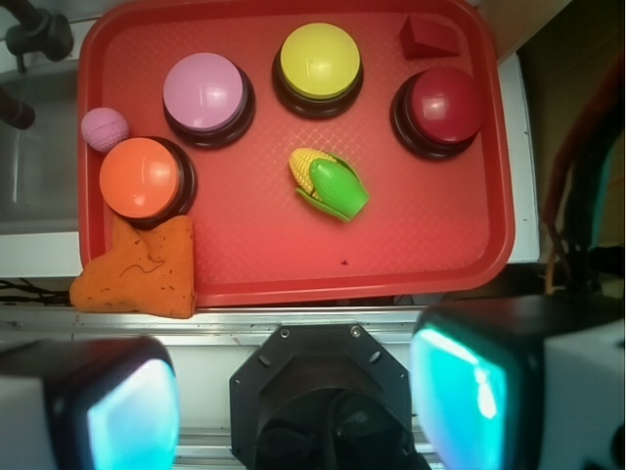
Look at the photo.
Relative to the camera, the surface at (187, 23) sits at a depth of thirty-one centimetres.
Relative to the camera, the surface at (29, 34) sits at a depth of twenty-seven centimetres.
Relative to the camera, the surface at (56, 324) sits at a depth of twenty-nine centimetres.
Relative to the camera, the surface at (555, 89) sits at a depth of twenty-nine centimetres.
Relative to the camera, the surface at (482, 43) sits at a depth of thirty-one centimetres.
